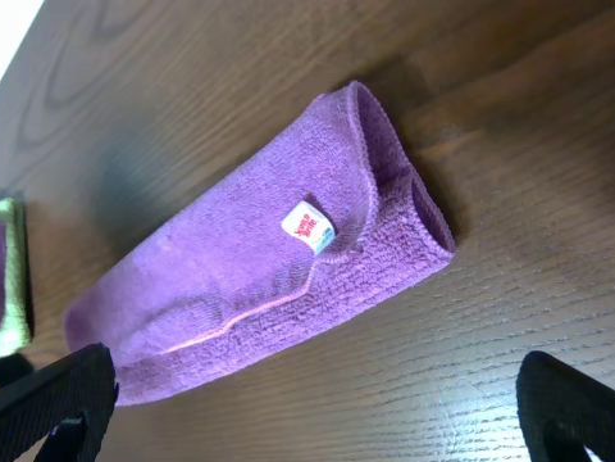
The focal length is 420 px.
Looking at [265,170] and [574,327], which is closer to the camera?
[574,327]

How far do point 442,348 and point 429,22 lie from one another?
14.7 cm

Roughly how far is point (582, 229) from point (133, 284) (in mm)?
256

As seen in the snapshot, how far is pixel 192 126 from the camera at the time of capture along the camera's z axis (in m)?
0.286

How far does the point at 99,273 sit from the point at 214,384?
0.165 meters

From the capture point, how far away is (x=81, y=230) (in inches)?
15.25

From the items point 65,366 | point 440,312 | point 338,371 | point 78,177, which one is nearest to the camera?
point 65,366

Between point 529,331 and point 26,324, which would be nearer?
point 529,331

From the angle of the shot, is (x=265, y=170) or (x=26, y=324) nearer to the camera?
(x=265, y=170)

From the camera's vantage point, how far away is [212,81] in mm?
273

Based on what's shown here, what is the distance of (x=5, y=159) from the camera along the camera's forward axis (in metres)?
0.498

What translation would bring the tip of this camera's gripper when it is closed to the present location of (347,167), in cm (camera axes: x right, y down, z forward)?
(1.6, -6.2, 8.3)

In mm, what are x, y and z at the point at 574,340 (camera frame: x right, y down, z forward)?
(102, 42, 156)

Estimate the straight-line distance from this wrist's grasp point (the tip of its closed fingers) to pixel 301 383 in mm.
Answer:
151

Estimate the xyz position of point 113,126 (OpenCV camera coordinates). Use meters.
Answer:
(-0.163, -0.087, 0.348)

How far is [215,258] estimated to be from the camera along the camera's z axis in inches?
9.25

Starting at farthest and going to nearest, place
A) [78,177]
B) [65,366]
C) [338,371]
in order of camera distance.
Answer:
[78,177]
[338,371]
[65,366]

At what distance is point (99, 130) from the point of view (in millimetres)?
363

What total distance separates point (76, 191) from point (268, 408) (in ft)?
0.912

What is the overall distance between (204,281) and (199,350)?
1.76 inches

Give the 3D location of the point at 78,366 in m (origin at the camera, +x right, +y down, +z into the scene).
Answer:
(-0.045, 0.027, 0.082)

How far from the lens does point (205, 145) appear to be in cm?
27.9

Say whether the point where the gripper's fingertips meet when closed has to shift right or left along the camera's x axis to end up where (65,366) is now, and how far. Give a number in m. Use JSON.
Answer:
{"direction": "left", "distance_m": 0.047}

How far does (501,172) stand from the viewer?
0.170m

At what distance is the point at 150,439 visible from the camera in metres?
0.330

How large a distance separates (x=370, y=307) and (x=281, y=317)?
4.6 cm

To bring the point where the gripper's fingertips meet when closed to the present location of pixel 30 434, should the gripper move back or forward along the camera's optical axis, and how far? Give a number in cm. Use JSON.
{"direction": "back", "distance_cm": 2.6}
